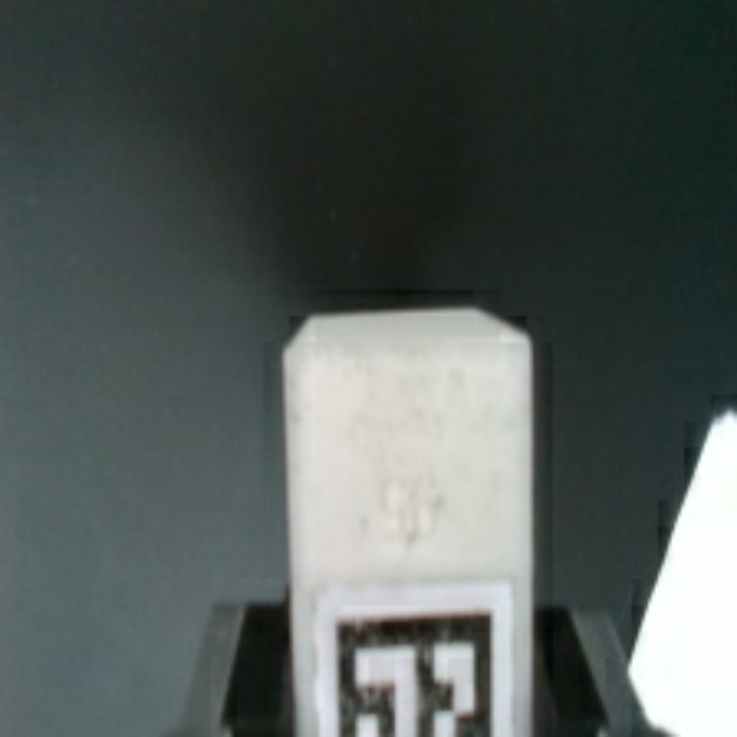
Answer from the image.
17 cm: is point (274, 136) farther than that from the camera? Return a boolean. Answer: false
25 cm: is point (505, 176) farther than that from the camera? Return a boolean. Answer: false
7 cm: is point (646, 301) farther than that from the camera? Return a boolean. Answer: true
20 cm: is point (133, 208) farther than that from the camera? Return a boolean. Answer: false
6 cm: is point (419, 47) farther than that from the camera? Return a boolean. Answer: true
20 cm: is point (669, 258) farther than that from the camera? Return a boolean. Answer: false
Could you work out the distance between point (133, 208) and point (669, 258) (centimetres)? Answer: 12.2 cm
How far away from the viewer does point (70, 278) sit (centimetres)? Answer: 10.8 cm
